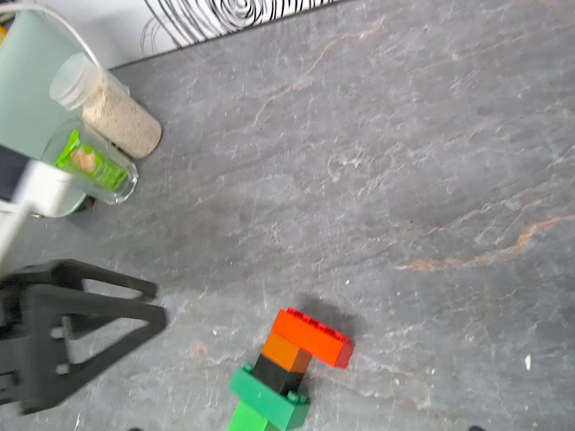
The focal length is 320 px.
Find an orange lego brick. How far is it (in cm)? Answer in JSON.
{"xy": [297, 328], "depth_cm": 26.5}
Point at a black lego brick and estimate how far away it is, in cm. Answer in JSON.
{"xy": [284, 381], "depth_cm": 25.8}
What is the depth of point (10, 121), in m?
0.402
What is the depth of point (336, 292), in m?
0.296
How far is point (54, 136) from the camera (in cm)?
43.8
